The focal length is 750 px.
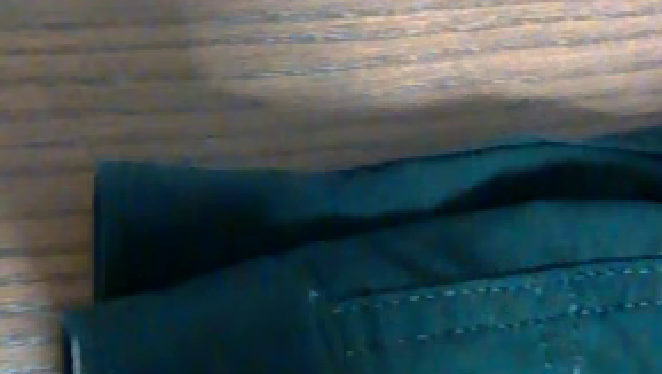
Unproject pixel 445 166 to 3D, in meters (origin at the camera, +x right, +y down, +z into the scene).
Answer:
(0.023, -0.004, 0.160)

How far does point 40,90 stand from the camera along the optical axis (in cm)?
13.7

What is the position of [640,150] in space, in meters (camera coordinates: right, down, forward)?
(0.070, -0.009, 0.182)

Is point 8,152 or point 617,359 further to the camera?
point 617,359

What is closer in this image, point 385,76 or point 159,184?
point 159,184

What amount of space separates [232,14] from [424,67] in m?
0.044

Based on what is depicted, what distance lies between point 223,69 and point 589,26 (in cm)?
9.0

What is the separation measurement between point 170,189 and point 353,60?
5.1cm

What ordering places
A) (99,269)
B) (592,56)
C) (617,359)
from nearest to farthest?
(99,269), (617,359), (592,56)

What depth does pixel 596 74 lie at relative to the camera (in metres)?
0.184

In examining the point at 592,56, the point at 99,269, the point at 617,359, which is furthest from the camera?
the point at 592,56

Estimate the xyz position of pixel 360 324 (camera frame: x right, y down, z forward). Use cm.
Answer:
(0.5, 2.4, 13.3)

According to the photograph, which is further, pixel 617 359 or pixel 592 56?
pixel 592 56

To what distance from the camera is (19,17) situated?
0.135m

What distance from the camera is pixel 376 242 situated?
0.144 meters

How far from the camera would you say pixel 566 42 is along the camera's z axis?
18.1 cm

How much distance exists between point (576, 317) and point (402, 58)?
0.206ft

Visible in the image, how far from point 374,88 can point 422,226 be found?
0.032 meters

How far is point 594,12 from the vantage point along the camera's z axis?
0.184 metres

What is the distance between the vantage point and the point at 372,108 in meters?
0.163

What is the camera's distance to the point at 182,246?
13.6cm

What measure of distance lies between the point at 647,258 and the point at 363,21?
0.074 meters

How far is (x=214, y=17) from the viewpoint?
0.150 m
